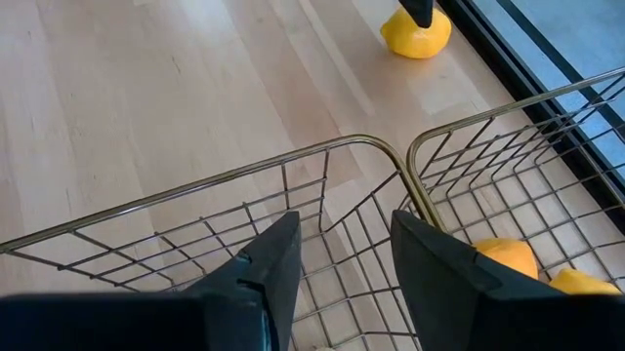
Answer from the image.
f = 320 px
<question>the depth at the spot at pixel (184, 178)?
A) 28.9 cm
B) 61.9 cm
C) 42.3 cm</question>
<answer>A) 28.9 cm</answer>
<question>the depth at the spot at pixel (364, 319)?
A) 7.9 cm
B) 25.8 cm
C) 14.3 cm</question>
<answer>B) 25.8 cm</answer>
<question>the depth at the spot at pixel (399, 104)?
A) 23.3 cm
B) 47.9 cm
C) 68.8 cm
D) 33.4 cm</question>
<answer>D) 33.4 cm</answer>
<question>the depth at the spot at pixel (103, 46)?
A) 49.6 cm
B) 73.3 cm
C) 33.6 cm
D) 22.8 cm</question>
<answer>C) 33.6 cm</answer>
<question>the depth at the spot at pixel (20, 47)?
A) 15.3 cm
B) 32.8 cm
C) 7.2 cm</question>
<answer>B) 32.8 cm</answer>
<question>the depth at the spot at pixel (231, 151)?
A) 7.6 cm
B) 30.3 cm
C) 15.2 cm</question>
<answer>B) 30.3 cm</answer>
